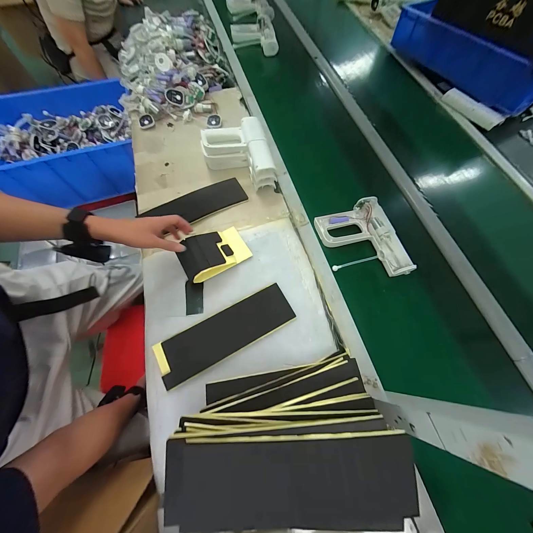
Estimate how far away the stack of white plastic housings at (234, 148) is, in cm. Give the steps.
Edge pixels: (243, 117), (263, 187)
Physical size ≈ 21.1 cm
Size in the image = √((263 − 243)² + (187 − 117)²) = 73 px
Focal length ≈ 230 px
Distance from the camera = focal length × physical size ÷ size in the image = 230 × 21.1 ÷ 73 = 66.5 cm
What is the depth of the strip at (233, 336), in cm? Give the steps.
Edge pixels: (159, 368), (285, 296)
Physical size ≈ 31.8 cm
Size in the image = √((285 − 159)² + (368 − 296)²) = 145 px
Distance from the camera = focal length × physical size ÷ size in the image = 230 × 31.8 ÷ 145 = 50.4 cm
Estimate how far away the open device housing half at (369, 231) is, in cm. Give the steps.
Edge pixels: (360, 198), (405, 274)
Physical size ≈ 22.8 cm
Size in the image = √((405 − 360)² + (274 − 198)²) = 88 px
Distance from the camera = focal length × physical size ÷ size in the image = 230 × 22.8 ÷ 88 = 59.6 cm
